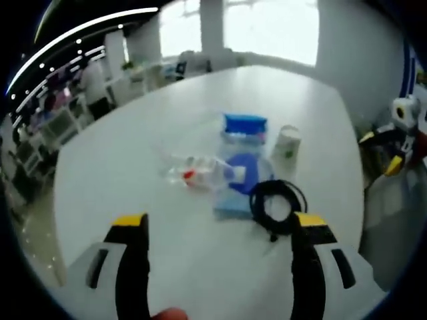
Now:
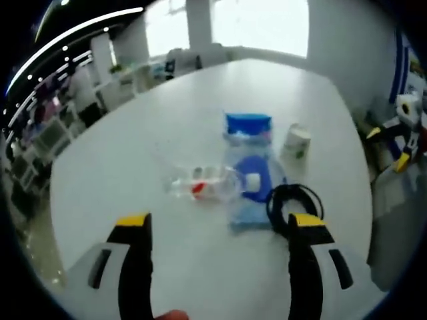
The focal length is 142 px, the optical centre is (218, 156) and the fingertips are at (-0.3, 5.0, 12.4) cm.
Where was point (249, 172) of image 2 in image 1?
[236, 165]
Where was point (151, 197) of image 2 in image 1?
[149, 188]
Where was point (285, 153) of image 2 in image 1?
[276, 153]
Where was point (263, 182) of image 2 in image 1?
[248, 175]
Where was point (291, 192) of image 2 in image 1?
[276, 187]
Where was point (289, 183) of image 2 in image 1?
[276, 179]
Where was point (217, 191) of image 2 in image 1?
[207, 180]
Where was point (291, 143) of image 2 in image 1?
[281, 143]
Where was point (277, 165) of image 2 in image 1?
[267, 163]
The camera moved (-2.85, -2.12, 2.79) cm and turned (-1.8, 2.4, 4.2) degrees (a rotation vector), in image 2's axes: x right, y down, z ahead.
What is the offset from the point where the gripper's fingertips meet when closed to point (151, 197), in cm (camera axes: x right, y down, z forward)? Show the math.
Same point in image 1: (149, 188)
Lens distortion: too large to triangulate
Depth ~ 25.7 cm
Right of the camera ~ -13.6 cm
Down from the camera ~ 8.3 cm
Offset = (right, down, depth) - fingertips = (-13.6, 8.3, 25.7) - (-0.3, 5.0, 12.4) = (-13.3, 3.3, 13.3) cm
Is that point where the fingertips would close? no
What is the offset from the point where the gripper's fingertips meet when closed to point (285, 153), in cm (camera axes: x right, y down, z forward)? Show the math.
Same point in image 1: (276, 153)
Lens distortion: too large to triangulate
Depth ~ 29.4 cm
Right of the camera ~ 15.0 cm
Down from the camera ~ -0.7 cm
Offset = (right, down, depth) - fingertips = (15.0, -0.7, 29.4) - (-0.3, 5.0, 12.4) = (15.3, -5.7, 17.0) cm
Is that point where the fingertips would close? no
